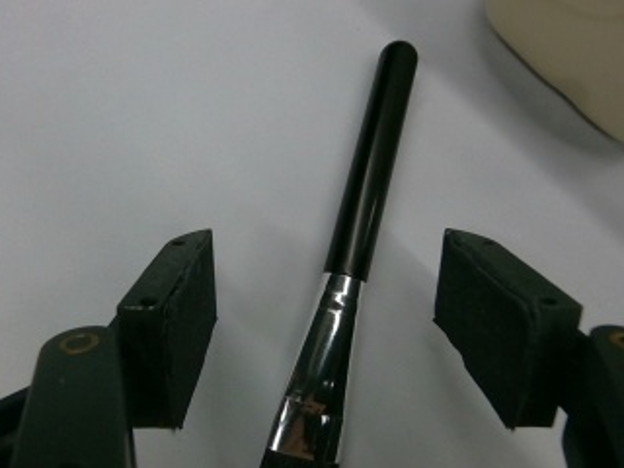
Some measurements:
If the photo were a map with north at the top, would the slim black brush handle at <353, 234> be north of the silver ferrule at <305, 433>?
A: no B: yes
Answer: B
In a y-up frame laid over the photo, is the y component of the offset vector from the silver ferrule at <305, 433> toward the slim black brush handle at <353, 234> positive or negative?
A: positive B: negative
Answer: A
